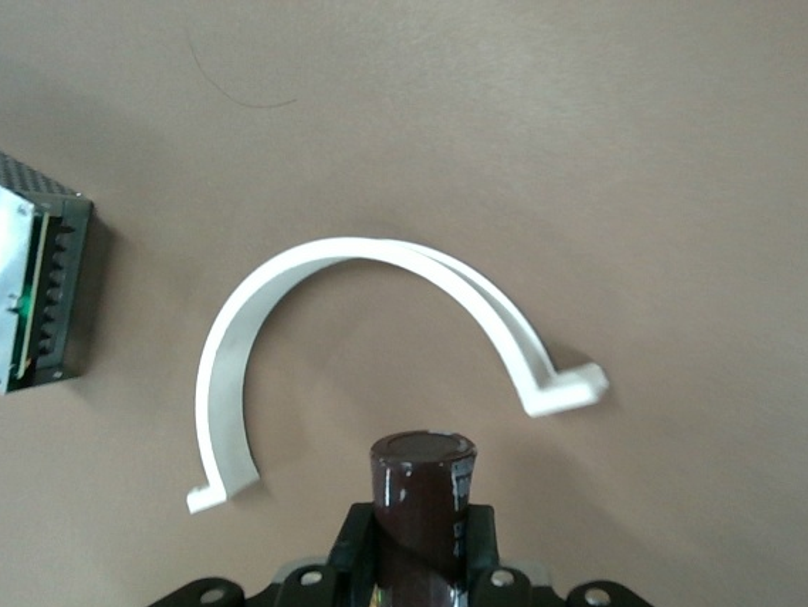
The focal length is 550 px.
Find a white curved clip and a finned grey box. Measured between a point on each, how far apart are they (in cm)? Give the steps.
White curved clip: pixel (378, 249), depth ≈ 20.7 cm
Finned grey box: pixel (31, 292), depth ≈ 25.6 cm
Gap in the image plane ≈ 17.0 cm
Depth gap = 25.6 − 20.7 = 4.9 cm
Total distance = √(gap in the image plane² + depth gap²) = √(17.0² + 4.9²) = 17.7 cm
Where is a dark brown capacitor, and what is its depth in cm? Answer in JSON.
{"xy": [419, 491], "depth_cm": 14.0}
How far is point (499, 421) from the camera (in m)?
0.227
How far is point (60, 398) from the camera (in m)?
0.309
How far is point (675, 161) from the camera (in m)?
0.190
